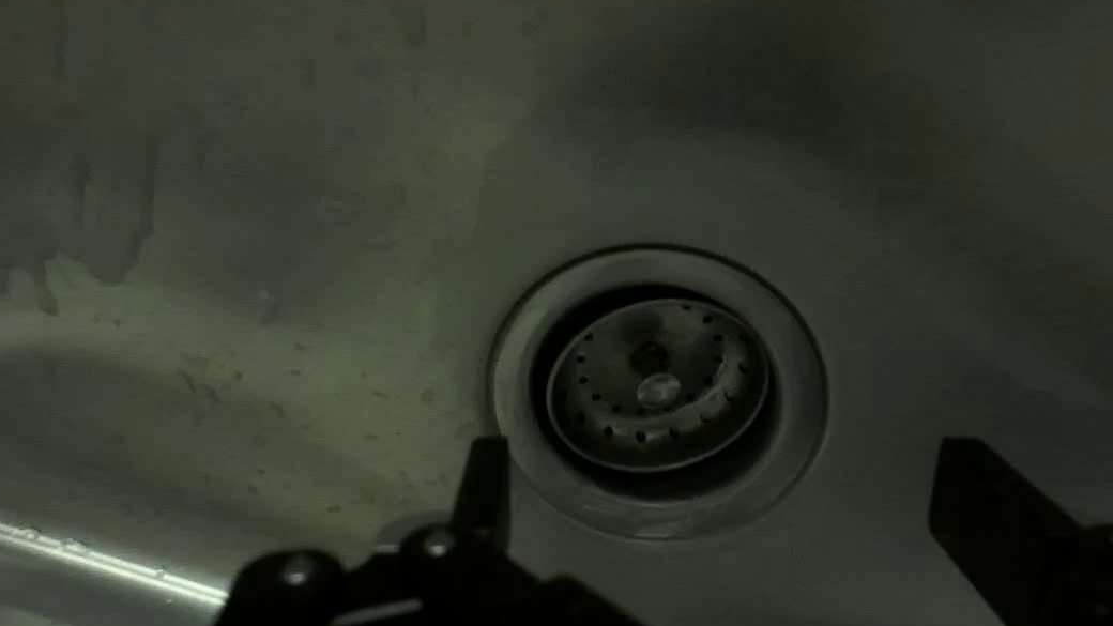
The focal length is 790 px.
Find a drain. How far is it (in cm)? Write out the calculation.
Position in the image: (515, 385)
Opposite edges: (488, 393), (831, 393)
Size in pixels = 831 - 488 = 343 px
Physical size ≈ 11.7 cm
Depth = focal length × physical size / size in pixels = 790 × 11.7 / 343 = 26.9 cm
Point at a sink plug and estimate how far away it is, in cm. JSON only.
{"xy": [656, 378], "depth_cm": 28.1}
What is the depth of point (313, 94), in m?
0.236
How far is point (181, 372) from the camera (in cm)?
28.8
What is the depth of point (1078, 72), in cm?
20.5
